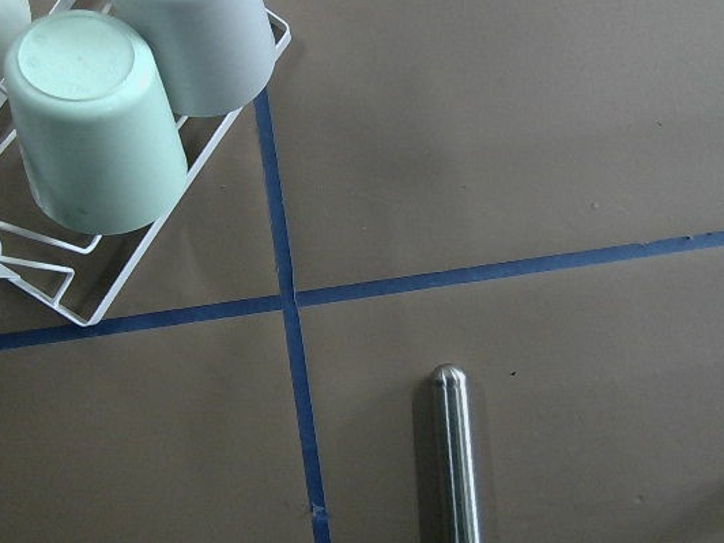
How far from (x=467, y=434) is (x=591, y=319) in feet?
0.364

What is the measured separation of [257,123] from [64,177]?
156 mm

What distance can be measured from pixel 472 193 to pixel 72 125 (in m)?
0.247

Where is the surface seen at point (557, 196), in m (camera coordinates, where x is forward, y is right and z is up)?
(0.413, 0.127, 0.049)

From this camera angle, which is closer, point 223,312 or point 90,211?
point 90,211

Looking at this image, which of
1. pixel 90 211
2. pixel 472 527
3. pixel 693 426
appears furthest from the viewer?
pixel 693 426

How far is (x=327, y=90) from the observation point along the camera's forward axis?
40.7cm

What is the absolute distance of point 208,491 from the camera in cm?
39.5

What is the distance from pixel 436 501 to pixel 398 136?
9.20 inches

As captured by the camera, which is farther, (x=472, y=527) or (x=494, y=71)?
(x=494, y=71)

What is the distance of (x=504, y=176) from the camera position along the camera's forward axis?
41.1 centimetres

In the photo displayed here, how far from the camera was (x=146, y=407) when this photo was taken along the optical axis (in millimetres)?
395

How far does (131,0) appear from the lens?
0.253 metres

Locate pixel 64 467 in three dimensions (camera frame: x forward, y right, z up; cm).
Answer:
(39.1, -18.4, -12.1)

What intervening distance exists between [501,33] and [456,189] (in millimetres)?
108

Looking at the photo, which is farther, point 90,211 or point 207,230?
point 207,230

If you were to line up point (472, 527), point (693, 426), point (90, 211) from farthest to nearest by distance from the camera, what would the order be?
point (693, 426) → point (472, 527) → point (90, 211)

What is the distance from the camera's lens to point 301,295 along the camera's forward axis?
1.319ft

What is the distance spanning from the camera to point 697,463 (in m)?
0.412

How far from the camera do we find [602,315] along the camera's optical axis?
41.2 centimetres

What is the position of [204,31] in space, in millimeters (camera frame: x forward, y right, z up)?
(268, -67, 102)

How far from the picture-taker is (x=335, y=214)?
405mm

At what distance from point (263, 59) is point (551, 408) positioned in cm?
27.5
